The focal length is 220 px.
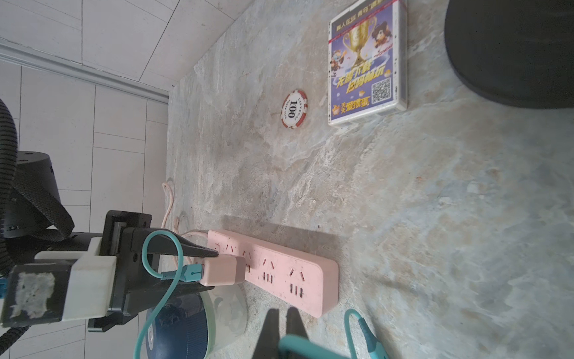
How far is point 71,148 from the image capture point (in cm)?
58.1

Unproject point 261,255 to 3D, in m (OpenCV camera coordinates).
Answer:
(-0.029, 0.081, 0.251)

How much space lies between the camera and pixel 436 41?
0.541 feet

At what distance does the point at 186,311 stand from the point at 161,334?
0.033 m

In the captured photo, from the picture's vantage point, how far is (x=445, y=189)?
0.153m

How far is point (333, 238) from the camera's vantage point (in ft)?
0.706

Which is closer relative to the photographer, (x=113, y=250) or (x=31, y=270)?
(x=31, y=270)

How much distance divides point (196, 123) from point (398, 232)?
45.7 centimetres

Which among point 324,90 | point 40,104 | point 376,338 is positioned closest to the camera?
point 376,338

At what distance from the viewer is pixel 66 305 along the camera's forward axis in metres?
0.143

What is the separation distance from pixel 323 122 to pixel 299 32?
11.2 cm

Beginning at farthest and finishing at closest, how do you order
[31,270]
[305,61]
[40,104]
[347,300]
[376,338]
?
[40,104] → [305,61] → [347,300] → [376,338] → [31,270]

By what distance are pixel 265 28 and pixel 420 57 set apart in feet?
0.744

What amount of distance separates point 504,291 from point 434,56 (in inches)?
5.79

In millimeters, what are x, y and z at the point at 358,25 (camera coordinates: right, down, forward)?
(59, -117, 189)

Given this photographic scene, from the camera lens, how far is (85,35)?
0.473 metres

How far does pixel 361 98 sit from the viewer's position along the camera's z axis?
18.3 centimetres

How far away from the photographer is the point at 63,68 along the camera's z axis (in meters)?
0.557

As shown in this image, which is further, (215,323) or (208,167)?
(208,167)

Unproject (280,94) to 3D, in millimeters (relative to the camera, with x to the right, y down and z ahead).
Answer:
(-9, -100, 288)

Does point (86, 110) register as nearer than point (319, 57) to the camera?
No

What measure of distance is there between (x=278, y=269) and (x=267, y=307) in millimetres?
86

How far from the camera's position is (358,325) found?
190 mm
